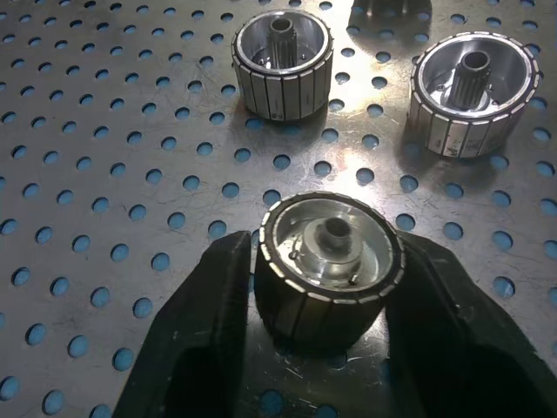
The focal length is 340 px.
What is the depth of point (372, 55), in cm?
15.2
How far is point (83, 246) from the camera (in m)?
0.118
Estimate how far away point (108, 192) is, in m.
0.128
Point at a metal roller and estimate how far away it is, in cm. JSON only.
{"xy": [283, 47], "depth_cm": 11.8}
